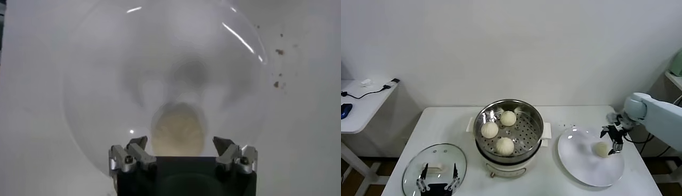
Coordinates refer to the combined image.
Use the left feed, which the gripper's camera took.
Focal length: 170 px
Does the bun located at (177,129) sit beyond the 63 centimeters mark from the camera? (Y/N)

N.

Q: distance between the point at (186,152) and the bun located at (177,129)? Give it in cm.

4.0 centimeters.

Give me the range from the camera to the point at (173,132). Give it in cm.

28.0 centimeters.

